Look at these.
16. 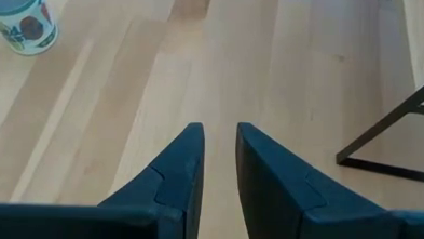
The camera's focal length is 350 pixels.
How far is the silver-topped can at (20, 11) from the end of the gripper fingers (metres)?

0.337 meters.

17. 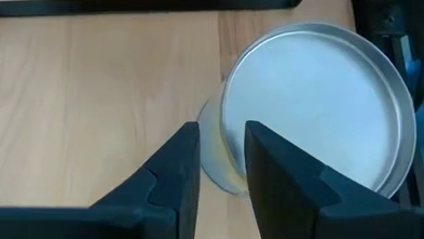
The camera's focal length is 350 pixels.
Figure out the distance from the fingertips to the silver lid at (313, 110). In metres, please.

0.039 meters.

